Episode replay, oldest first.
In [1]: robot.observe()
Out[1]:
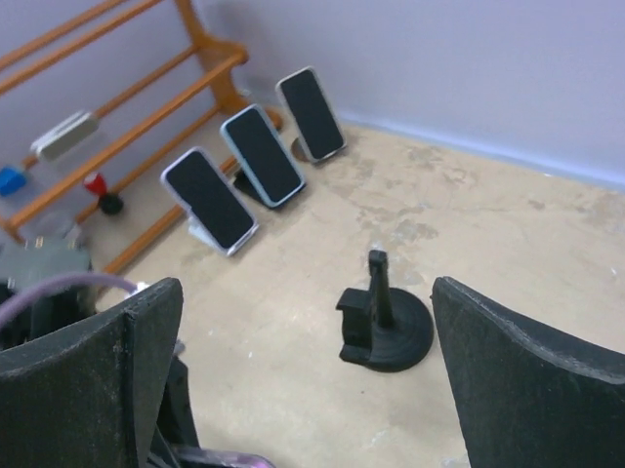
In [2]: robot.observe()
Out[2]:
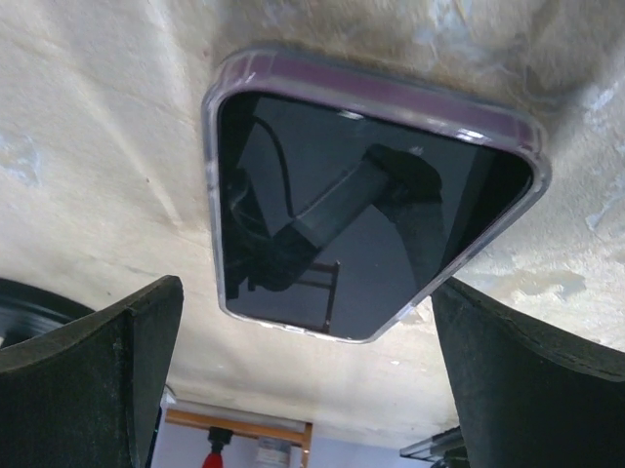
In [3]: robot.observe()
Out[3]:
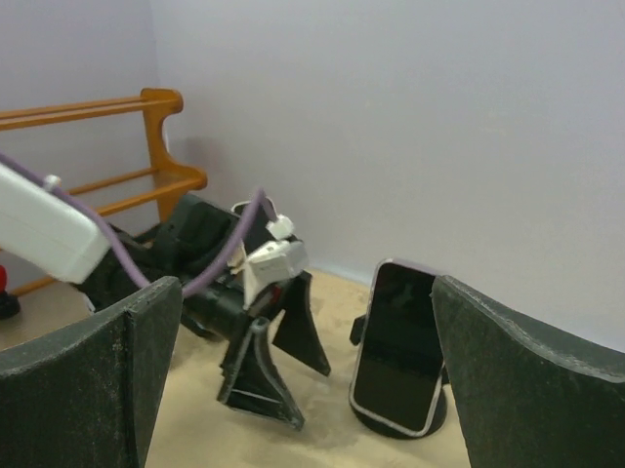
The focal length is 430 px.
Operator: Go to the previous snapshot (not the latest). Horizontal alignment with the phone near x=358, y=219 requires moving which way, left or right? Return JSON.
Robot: {"result": "right"}
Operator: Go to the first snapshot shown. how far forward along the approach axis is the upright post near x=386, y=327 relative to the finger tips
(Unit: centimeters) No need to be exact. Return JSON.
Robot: {"result_cm": 16}
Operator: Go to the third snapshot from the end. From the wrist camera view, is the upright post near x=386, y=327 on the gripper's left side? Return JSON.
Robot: {"result": false}
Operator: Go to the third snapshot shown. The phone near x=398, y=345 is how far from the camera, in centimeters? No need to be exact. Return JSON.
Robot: {"result_cm": 42}
